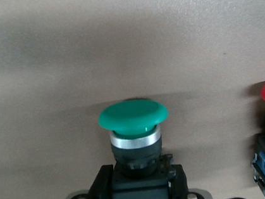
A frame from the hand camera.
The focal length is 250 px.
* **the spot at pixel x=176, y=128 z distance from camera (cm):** 16
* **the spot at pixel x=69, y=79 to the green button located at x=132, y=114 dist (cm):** 4
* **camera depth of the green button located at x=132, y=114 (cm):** 14
